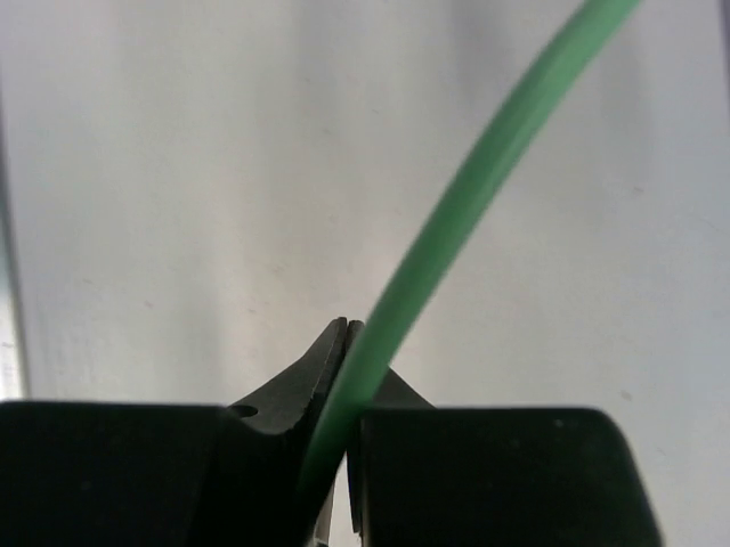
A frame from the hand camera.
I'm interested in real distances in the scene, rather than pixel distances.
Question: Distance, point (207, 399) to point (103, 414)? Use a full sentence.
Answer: Measured in 3D, the distance from point (207, 399) to point (103, 414) is 289 millimetres.

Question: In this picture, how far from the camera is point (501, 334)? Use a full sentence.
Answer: From the lens, point (501, 334) is about 396 millimetres away.

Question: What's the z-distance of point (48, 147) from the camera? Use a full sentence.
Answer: Point (48, 147) sits 268 millimetres from the camera.

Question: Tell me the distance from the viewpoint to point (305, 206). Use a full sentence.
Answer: The distance between the camera and point (305, 206) comes out to 329 millimetres.

